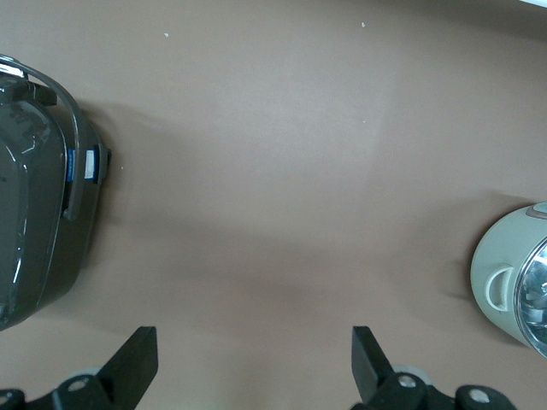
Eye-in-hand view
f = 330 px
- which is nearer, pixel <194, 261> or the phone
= phone not visible
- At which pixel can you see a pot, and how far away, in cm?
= <513, 283>, 49.5 cm
